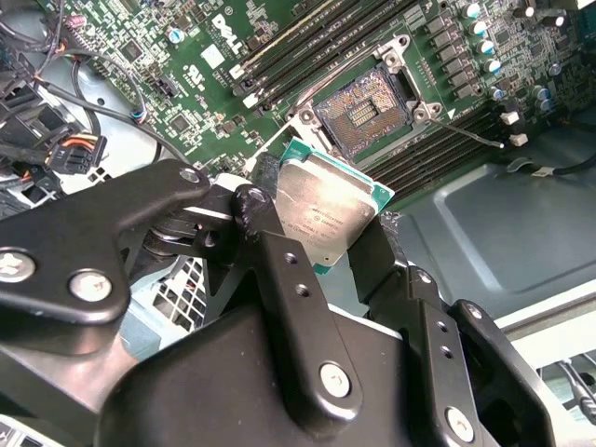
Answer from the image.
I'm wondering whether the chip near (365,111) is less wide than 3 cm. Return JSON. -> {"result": false}
